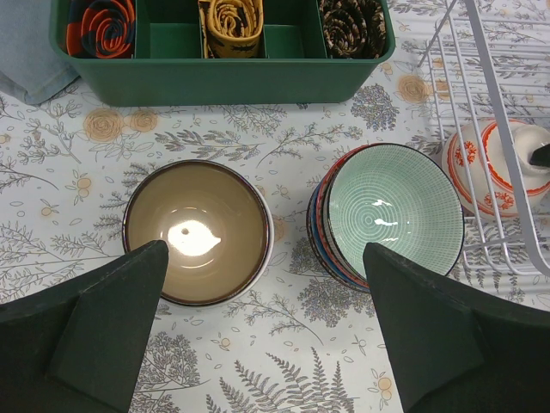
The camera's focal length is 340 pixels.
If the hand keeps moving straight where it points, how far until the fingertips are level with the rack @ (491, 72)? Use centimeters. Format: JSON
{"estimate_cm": 18.9}
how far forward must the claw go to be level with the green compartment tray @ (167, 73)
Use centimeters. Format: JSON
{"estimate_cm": 20.2}
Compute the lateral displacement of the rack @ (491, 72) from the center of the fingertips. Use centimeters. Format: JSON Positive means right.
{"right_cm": 19.0}
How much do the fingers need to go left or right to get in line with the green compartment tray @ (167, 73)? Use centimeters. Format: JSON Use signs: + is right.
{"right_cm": -9.0}
